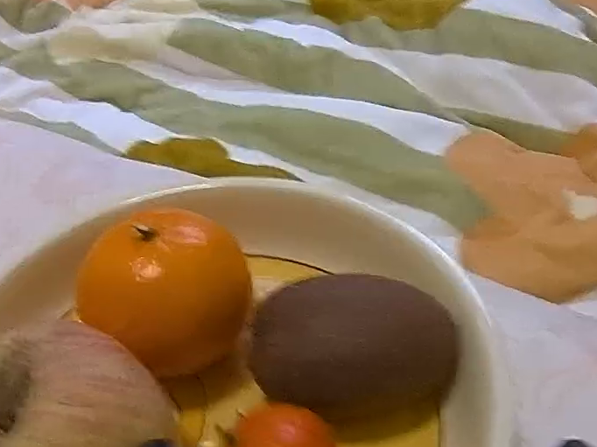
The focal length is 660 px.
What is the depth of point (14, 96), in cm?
79.9
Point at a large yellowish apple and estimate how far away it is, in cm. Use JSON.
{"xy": [56, 405], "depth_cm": 14.4}
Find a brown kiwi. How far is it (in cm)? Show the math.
Location: (343, 345)
Opposite edges: (250, 346), (458, 346)
Size in pixels = 458 - 250 = 208 px
True size ≈ 6.4 cm
Distance from the camera = focal length × true size / size in pixels = 660 × 6.4 / 208 = 20.3 cm
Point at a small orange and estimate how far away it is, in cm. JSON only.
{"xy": [164, 282], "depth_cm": 19.9}
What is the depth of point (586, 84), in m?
0.645
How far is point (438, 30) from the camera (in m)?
0.727
